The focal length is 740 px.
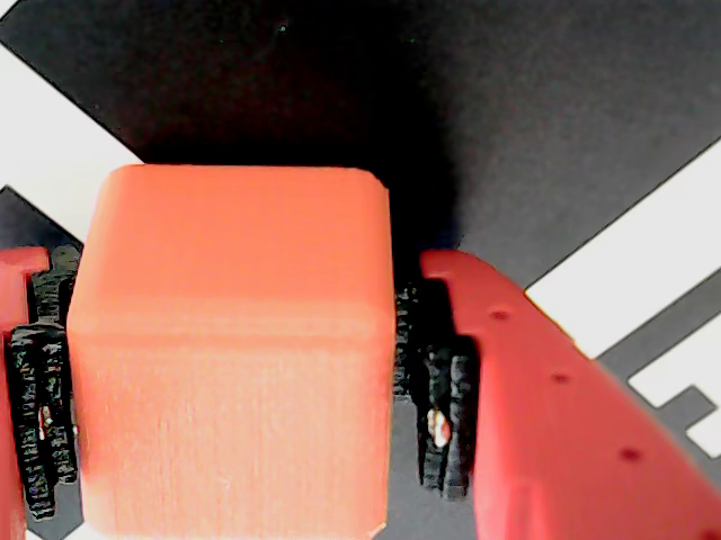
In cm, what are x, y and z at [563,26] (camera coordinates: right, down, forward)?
(1.4, -1.9, 5.6)

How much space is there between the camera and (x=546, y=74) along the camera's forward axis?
58mm

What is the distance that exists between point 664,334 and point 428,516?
0.036 meters

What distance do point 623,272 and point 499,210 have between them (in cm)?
1.4

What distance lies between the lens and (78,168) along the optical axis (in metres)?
0.063

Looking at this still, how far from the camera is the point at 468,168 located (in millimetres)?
61

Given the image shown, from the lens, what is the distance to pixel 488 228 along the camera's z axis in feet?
0.211

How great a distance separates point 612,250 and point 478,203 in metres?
0.013

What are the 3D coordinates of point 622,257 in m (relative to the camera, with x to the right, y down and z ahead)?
(0.021, -0.001, 0.066)

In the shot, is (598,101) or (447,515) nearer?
(598,101)

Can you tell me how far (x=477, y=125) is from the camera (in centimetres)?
6.0

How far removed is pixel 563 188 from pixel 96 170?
40 mm

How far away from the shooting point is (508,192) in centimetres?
6.3

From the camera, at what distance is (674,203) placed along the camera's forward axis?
0.209ft

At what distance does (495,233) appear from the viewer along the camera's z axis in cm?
6.4

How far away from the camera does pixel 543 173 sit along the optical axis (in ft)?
0.203

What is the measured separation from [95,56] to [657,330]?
5.6 centimetres

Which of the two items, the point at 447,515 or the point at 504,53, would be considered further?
the point at 447,515

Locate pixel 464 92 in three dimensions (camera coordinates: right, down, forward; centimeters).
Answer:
(0.6, -1.4, 5.9)
